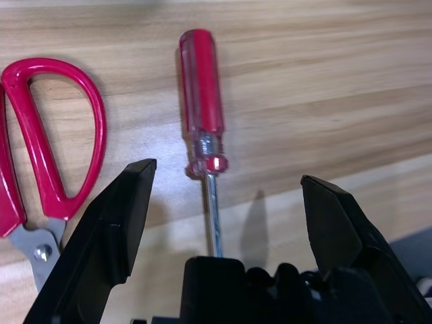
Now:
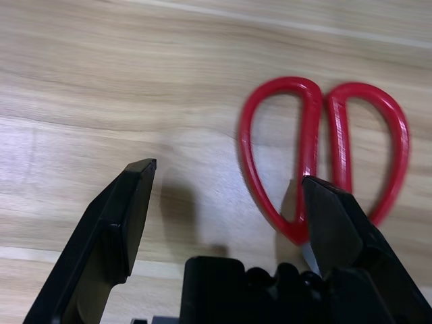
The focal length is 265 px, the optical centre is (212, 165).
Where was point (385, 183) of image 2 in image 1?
[96, 145]
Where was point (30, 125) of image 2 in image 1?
out of view
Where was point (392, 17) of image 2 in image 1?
out of view
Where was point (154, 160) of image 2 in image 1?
on the gripper
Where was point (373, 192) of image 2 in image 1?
[87, 157]
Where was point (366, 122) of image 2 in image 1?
[66, 93]
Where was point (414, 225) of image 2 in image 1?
hidden
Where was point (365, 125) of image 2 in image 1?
[66, 97]
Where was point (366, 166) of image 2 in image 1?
[75, 134]
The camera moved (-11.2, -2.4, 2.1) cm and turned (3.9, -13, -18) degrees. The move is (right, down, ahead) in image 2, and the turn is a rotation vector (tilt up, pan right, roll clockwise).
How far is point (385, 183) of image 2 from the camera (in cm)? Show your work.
In image 1: (96, 145)
Lens distortion: small
Corrected for the turn = (96, 145) rotated by (-3.9, 13, 18) degrees = (170, 140)
Parallax in x = 170 - 385 = -215 px
Pixels from centre = 170 - 212 = -42 px
Depth = (focal length * move right - pixels from centre * move ahead) / parallax = (265 * (-11.2) - (-42) * 2.1) / (-215) = (-2968 - (-88.2)) / (-215) = -2879.8 / (-215) = 13.4 cm
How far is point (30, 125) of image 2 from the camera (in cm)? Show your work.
In image 1: out of view, so can't triangulate
Estimated depth ~ 13.5 cm
